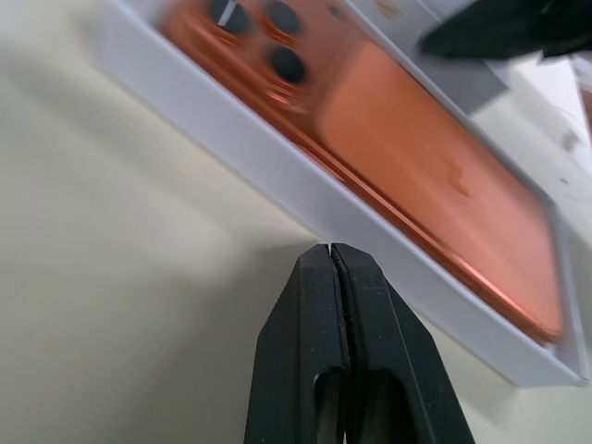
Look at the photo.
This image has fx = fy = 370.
Seen from the camera, of point <467, 38> and point <179, 310> the further one is point <467, 38>.
Of the two, point <375, 314> and point <548, 129>, the one nearest the camera is point <375, 314>.
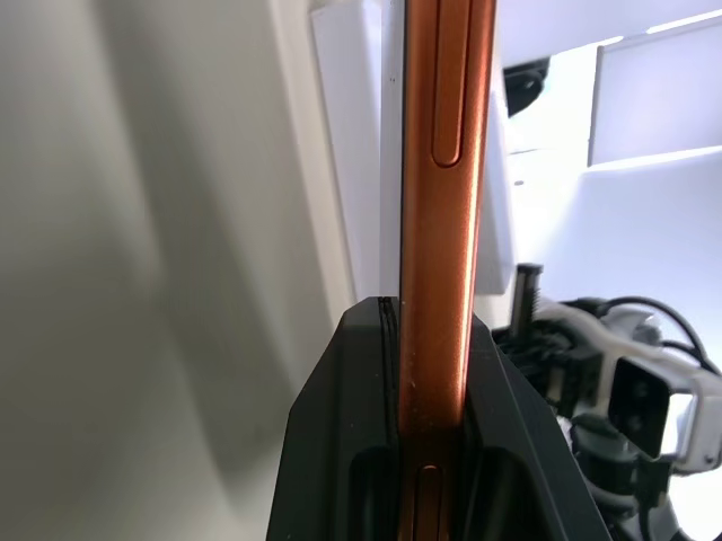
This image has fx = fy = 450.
Seen from the camera, of point <319, 60> and point <451, 476> the further one is point <319, 60>.
Of the two, point <247, 32> and point <345, 245>, the one nearest the camera is point <247, 32>.
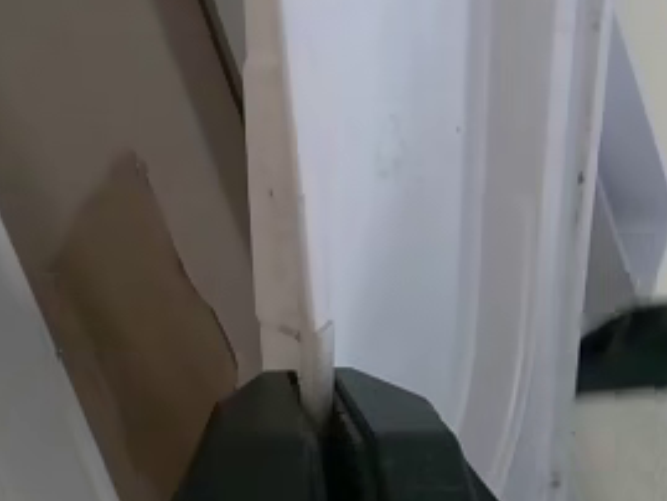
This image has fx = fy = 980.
Seen from the camera, of point <259, 388> and point <534, 125> the further one is point <534, 125>.
Of the two, point <512, 348> and point <1, 484>, the one nearest the camera is point <1, 484>.
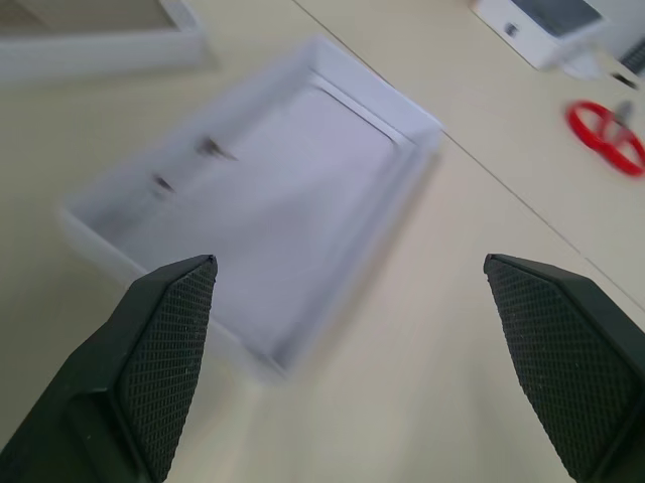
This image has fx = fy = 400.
Seen from the camera, of point <244, 109> and point <524, 49> the further one is point <524, 49>.
Of the two, point <284, 185> and point <188, 297>, the one nearest the camera is point <188, 297>.
